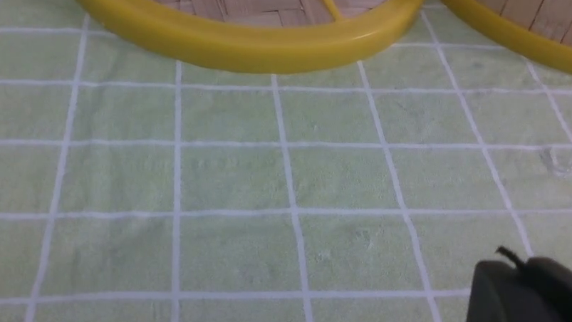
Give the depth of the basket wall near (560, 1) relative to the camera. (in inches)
Its depth is about 12.3 in.

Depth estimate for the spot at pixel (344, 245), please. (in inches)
Maybe 9.7 in.

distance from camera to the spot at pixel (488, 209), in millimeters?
Close to 265 mm.

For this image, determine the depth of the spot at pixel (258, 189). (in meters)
The camera is 0.259 m from the spot at pixel (258, 189).

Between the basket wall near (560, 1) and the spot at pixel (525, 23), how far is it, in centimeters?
About 2.0 cm.

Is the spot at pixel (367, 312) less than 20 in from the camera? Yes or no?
yes

